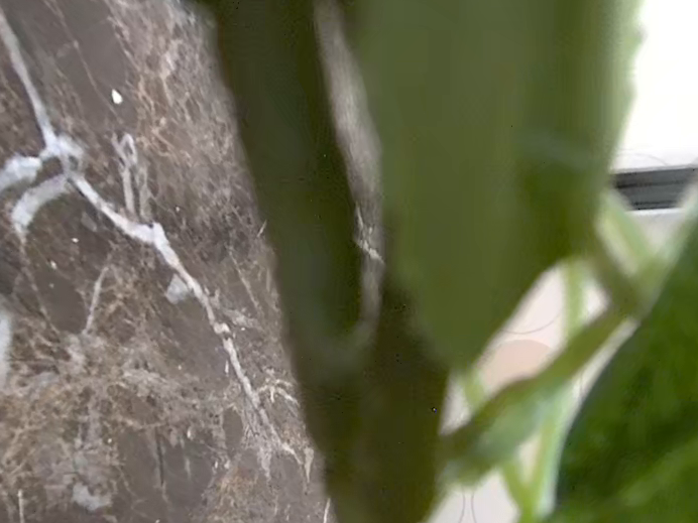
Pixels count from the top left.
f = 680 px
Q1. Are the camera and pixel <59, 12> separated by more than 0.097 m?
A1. yes

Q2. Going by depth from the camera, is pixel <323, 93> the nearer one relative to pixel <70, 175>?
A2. yes

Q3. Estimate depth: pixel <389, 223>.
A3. 0.062 m

